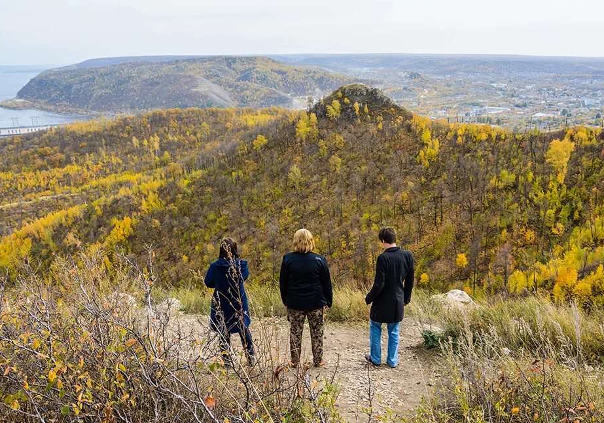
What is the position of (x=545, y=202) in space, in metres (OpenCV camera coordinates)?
(15.10, -0.60, 21.15)

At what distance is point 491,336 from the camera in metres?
3.88

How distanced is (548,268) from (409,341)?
46.6 ft

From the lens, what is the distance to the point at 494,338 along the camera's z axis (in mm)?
3875

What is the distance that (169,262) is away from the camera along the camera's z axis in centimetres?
3808

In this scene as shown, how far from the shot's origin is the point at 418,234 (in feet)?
81.4

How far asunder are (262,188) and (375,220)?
14.5 metres

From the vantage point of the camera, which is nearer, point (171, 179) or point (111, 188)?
point (171, 179)

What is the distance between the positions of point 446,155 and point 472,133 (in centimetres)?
360

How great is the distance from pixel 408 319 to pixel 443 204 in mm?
22330

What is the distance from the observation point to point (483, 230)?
2250 cm

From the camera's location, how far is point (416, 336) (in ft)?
16.9

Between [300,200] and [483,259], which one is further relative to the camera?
[300,200]

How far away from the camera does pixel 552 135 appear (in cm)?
2725

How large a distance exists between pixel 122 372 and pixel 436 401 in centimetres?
257

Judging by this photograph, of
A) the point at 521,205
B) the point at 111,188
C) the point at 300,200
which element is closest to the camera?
the point at 521,205

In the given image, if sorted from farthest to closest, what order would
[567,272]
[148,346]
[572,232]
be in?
[572,232], [567,272], [148,346]

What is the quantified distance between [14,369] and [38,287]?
1772 millimetres

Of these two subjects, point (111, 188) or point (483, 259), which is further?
point (111, 188)

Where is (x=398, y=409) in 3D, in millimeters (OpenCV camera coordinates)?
(955, 1960, 3438)

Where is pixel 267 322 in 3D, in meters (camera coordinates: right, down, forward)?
(-0.54, 1.75, 5.54)

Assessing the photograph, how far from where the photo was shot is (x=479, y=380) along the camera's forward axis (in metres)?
2.77

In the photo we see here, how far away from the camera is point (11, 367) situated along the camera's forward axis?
241 centimetres
